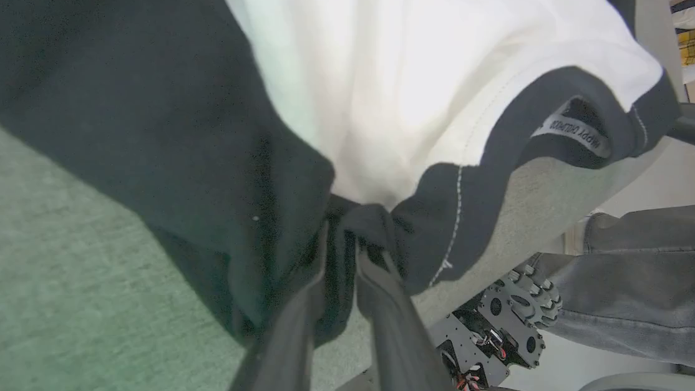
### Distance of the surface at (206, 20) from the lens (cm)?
8.7

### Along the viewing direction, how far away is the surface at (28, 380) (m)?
0.077

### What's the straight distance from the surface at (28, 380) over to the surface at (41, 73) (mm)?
79

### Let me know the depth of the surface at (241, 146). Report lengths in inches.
3.8

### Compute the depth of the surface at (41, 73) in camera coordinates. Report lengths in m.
0.074

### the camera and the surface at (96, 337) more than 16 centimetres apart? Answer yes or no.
no

